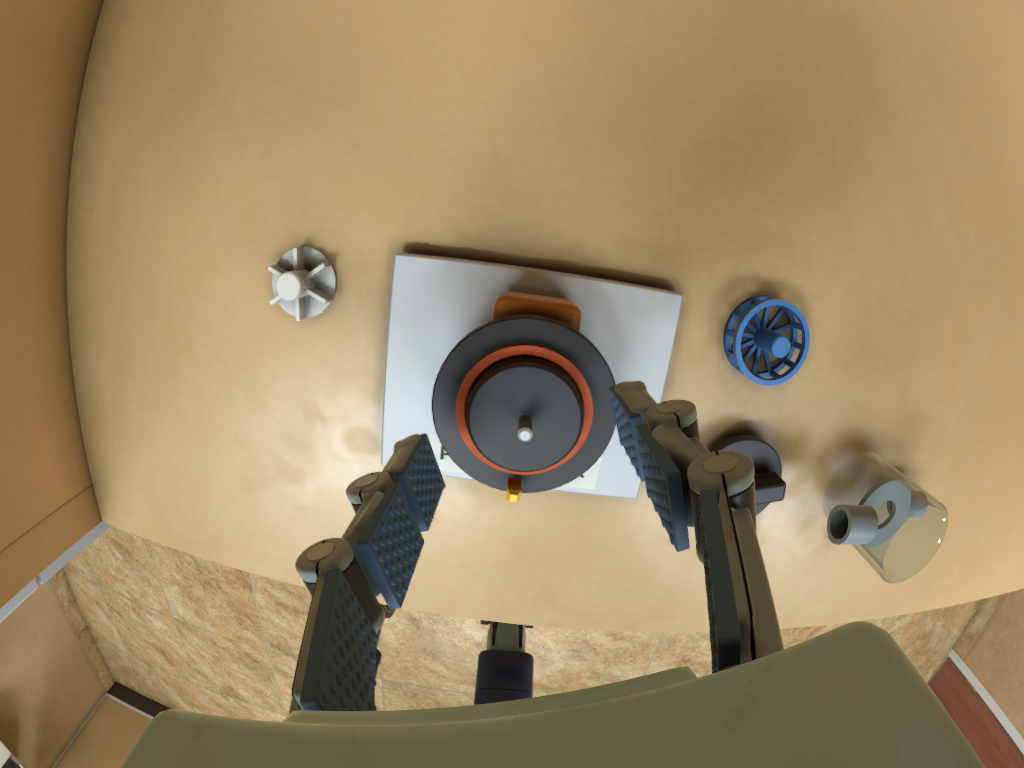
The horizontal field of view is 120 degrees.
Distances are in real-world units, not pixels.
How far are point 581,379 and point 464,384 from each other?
5.0 centimetres

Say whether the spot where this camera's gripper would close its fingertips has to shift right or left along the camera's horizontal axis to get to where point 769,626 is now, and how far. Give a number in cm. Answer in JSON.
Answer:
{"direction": "right", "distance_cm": 3.8}

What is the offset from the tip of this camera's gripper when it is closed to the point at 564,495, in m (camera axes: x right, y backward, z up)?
(0.027, -0.118, -0.040)

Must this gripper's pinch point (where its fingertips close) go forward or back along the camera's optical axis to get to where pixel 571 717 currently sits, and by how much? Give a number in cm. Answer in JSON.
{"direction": "back", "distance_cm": 12.9}

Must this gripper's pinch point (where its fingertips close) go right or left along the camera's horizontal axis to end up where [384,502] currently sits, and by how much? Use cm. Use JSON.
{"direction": "left", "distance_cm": 4.1}

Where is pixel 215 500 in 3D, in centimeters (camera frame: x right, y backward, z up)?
(-21.1, -29.8, -8.3)

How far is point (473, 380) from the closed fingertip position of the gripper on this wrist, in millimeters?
53

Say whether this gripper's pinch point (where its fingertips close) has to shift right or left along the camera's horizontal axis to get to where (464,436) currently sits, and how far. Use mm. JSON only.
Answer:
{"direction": "left", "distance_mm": 25}

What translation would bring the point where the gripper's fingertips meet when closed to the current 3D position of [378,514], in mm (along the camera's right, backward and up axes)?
(-42, 38, -10)

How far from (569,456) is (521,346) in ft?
0.18

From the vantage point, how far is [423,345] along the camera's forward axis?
0.820ft

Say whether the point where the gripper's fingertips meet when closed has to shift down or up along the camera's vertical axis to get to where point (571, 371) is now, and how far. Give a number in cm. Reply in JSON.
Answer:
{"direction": "up", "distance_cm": 3.2}

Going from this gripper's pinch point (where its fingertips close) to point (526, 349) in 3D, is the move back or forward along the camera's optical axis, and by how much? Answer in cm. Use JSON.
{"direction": "forward", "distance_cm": 3.6}

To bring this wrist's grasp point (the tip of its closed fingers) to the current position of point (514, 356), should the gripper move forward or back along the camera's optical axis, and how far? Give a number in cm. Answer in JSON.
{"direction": "forward", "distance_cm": 3.7}

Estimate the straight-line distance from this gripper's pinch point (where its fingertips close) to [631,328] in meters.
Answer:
0.11

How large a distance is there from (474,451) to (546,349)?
0.06 meters

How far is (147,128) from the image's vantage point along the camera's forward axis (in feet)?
0.73

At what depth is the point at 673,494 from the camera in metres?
0.11

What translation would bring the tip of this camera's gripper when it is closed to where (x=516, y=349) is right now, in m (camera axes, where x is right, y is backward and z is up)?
(-0.002, -0.036, 0.041)

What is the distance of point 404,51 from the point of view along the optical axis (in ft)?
0.71
